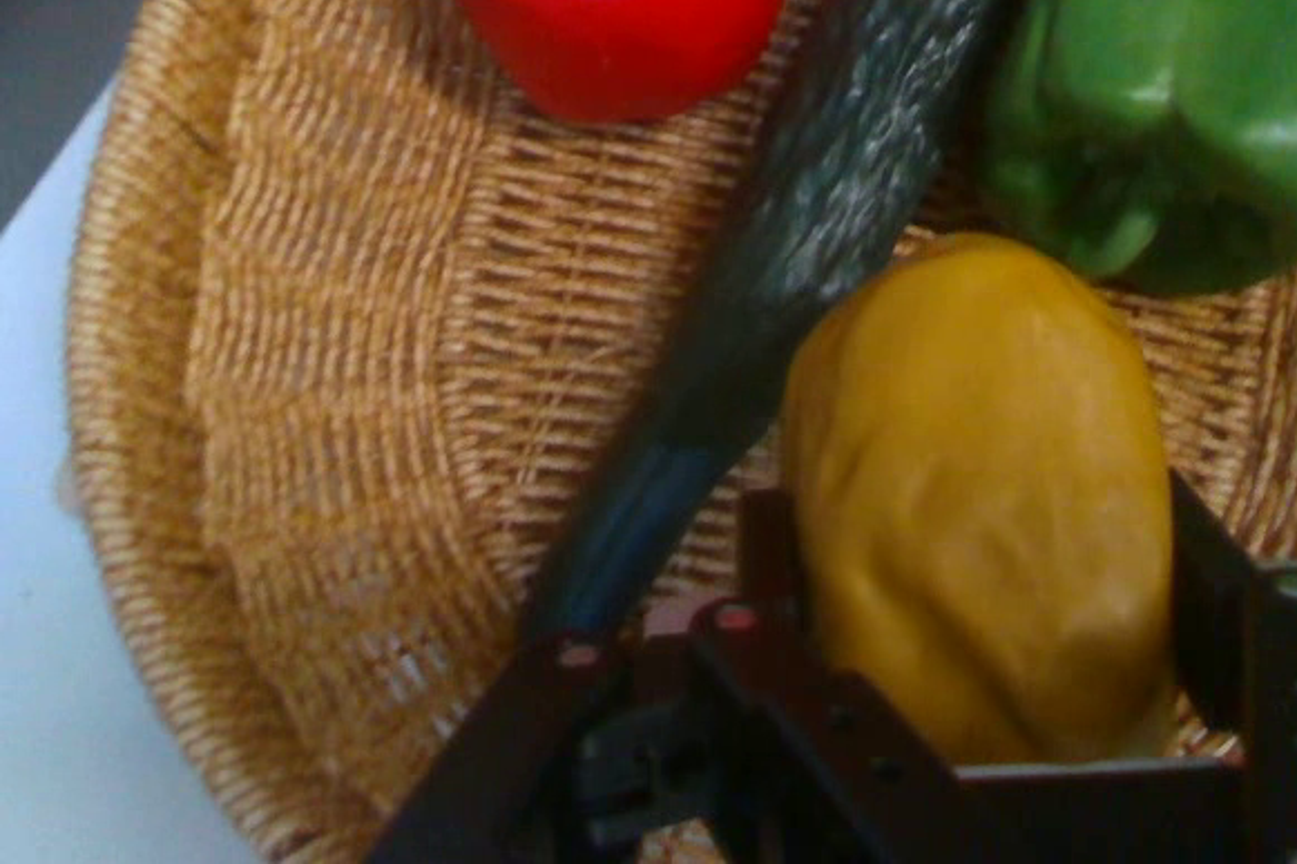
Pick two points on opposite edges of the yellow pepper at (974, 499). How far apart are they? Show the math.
True size ≈ 4.5 cm
Opposite edges: (794, 508), (1171, 490)
Size in pixels = sqrt((1171 - 794)^2 + (508 - 490)^2) = 377 px
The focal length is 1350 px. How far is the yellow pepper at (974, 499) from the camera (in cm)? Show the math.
Depth = focal length * true size / size in pixels = 1350 * 4.5 / 377 = 16.1 cm
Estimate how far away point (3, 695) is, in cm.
27.7
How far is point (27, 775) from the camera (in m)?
0.27
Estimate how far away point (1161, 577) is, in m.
0.16
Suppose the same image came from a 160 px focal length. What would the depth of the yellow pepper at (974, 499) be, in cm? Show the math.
Depth = focal length * true size / size in pixels = 160 * 4.5 / 377 = 1.9 cm
